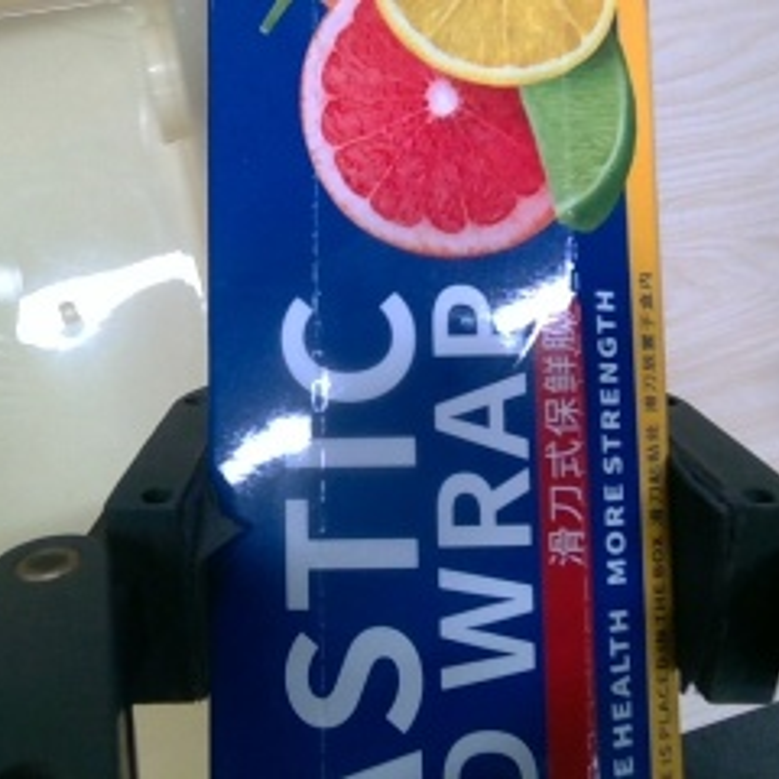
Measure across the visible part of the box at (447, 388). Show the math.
Actual size ≈ 5.2 cm
Edges: (213, 390), (664, 387)
Apparent size = √((664 - 213)² + (390 - 387)²) = 451 px
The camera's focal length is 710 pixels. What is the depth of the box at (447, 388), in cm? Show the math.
Distance = focal length · actual size / apparent size = 710 · 5.2 / 451 = 8.2 cm
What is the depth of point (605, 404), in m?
0.08
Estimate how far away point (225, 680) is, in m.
0.08
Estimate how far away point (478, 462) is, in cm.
8.0
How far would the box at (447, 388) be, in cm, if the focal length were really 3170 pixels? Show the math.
Distance = focal length · actual size / apparent size = 3170 · 5.2 / 451 = 36.5 cm
